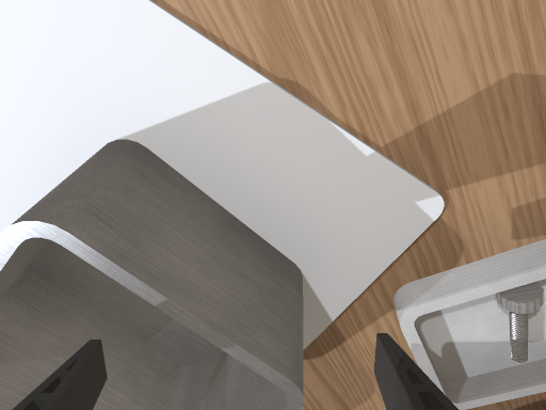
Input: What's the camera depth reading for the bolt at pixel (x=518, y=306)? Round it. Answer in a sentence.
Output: From the look of it, the bolt at pixel (x=518, y=306) is 0.18 m from the camera.
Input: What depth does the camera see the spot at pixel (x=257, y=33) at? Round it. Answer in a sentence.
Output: Relative to the camera, the spot at pixel (x=257, y=33) sits at a depth of 0.15 m.
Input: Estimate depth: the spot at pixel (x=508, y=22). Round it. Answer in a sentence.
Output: The spot at pixel (x=508, y=22) is at a depth of 0.15 m.
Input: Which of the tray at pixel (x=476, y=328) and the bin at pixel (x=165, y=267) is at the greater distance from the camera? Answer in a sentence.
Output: Comparing the bin at pixel (x=165, y=267) and the tray at pixel (x=476, y=328), the more distant object is the tray.
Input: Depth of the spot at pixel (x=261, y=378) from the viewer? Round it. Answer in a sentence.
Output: The depth of the spot at pixel (x=261, y=378) is 0.17 m.
